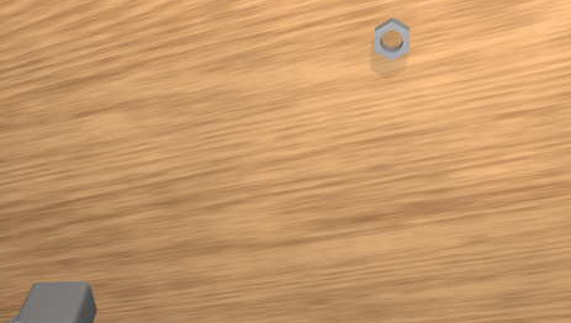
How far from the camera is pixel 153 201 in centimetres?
45.0

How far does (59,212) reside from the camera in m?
0.470

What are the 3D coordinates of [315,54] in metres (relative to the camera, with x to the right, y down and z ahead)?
(0.018, -0.063, 0.380)

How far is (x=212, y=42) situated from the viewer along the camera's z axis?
0.389 metres

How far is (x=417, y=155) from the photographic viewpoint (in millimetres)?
396

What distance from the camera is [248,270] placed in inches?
18.13

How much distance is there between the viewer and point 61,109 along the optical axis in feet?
1.413

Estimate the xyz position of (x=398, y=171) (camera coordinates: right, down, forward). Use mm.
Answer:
(71, 7, 403)

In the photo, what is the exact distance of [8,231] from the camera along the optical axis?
0.488m

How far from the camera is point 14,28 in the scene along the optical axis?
41.1cm
